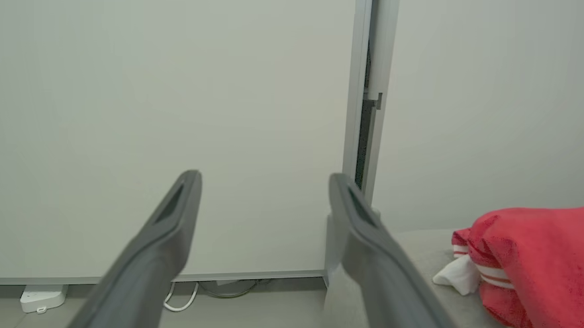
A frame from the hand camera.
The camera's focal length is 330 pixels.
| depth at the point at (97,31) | 540 mm |
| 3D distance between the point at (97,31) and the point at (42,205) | 384 mm |
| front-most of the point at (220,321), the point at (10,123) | the point at (10,123) |
